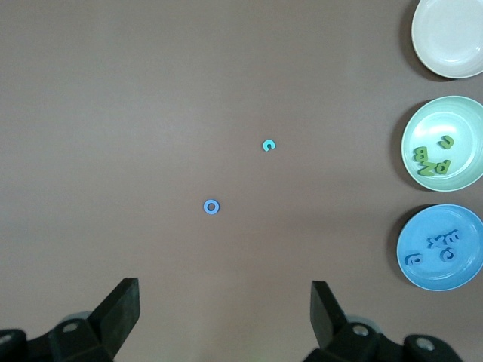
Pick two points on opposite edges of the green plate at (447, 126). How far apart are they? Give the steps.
Real size: about 19.5 cm
Edge pixels: (442, 97), (442, 191)
Size in the image = 191 - 97 = 94 px
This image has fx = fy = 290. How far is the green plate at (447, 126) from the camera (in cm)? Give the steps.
Distance = focal length * real size / size in the image = 290 * 19.5 / 94 = 60.2 cm
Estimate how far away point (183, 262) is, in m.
0.67
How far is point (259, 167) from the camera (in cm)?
63.7
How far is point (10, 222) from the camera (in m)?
0.66
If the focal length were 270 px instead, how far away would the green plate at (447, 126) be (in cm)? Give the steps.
Distance = focal length * real size / size in the image = 270 * 19.5 / 94 = 56.0 cm
